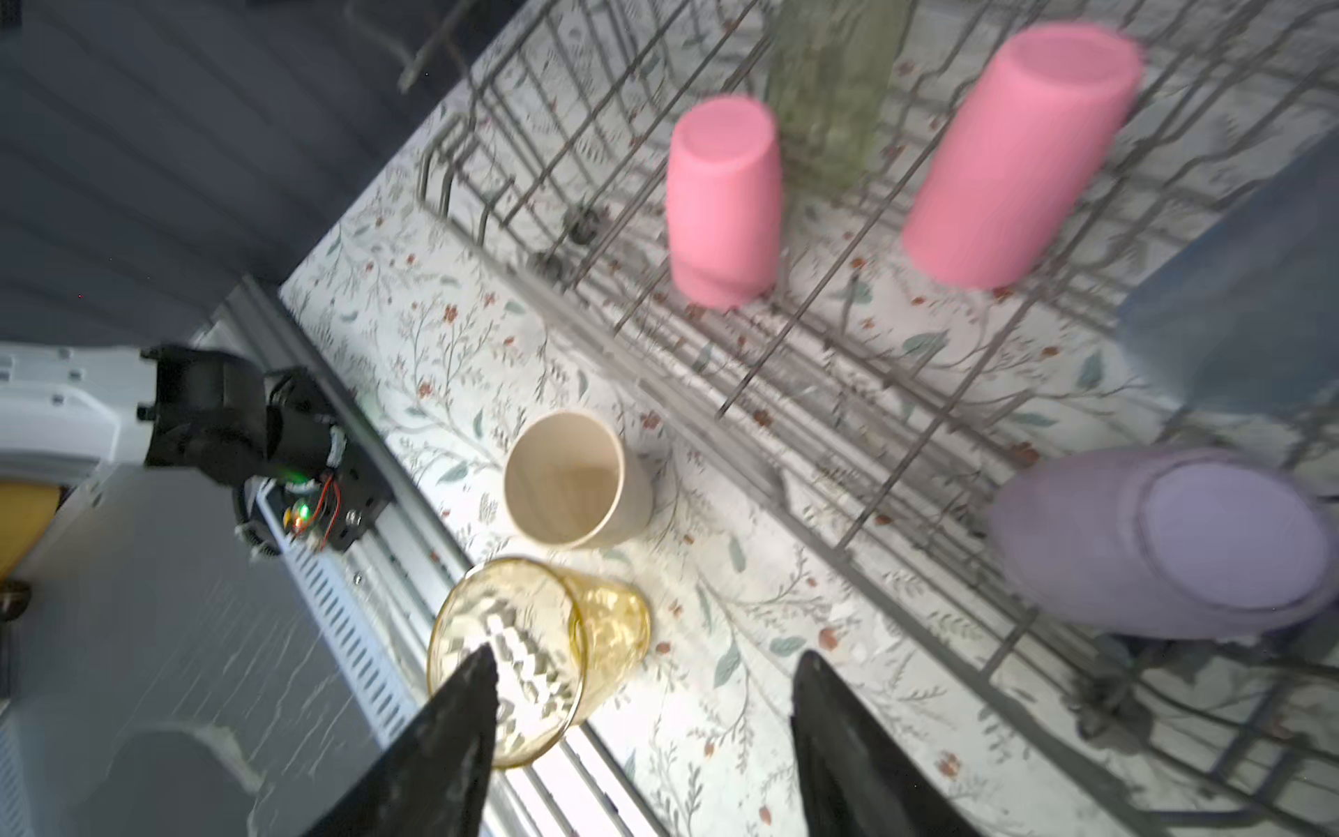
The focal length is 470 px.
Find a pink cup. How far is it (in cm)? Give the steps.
Position in the image: (1043, 111)
Opposite edges: (958, 113), (1082, 190)
Span in pixels = √((1082 − 958)² + (190 − 113)²) = 146 px
Real span ≈ 7.0 cm
Distance from the camera = focal length × real span / span in pixels = 470 × 7.0 / 146 = 22.5 cm
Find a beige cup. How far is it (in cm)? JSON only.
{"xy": [579, 495], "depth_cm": 34.8}
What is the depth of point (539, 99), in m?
0.54
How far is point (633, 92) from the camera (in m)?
0.49
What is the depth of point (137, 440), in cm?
32.3
